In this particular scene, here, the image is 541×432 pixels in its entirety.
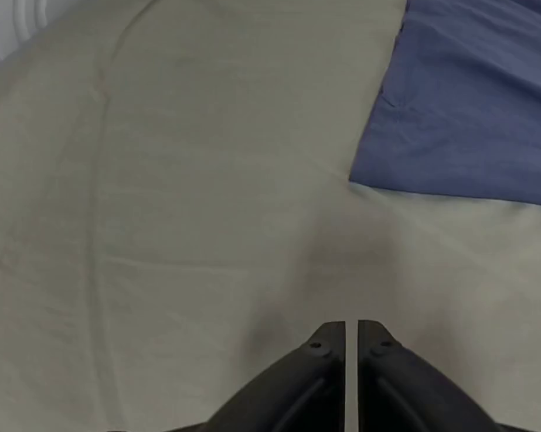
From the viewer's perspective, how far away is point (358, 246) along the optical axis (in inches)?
6.65

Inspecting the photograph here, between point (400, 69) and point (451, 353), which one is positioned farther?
point (400, 69)

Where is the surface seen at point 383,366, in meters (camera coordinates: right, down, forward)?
(0.027, 0.040, 0.077)

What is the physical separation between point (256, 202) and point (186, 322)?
0.258ft

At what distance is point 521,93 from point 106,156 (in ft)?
1.136

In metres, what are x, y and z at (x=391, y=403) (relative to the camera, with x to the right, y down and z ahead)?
(0.026, 0.046, 0.069)

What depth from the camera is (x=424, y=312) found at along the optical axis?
142mm

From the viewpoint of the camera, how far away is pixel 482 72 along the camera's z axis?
0.225 metres

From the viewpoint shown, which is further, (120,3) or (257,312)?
(120,3)

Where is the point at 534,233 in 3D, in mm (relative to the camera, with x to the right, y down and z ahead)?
(145, 14, 145)

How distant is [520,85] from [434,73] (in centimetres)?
7.9

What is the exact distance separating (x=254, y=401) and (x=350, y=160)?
0.161 meters

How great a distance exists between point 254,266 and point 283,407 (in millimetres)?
111

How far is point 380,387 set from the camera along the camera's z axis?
0.074m

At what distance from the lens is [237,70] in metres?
0.286

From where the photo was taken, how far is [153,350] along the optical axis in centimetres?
16.4

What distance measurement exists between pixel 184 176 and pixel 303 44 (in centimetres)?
17.8

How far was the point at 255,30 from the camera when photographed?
0.332 metres

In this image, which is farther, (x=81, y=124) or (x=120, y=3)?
(x=120, y=3)

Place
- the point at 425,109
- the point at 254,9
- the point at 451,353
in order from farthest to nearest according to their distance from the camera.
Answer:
the point at 254,9, the point at 425,109, the point at 451,353

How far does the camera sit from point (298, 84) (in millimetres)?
256

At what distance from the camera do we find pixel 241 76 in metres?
0.279

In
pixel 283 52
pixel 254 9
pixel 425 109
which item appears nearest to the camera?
pixel 425 109
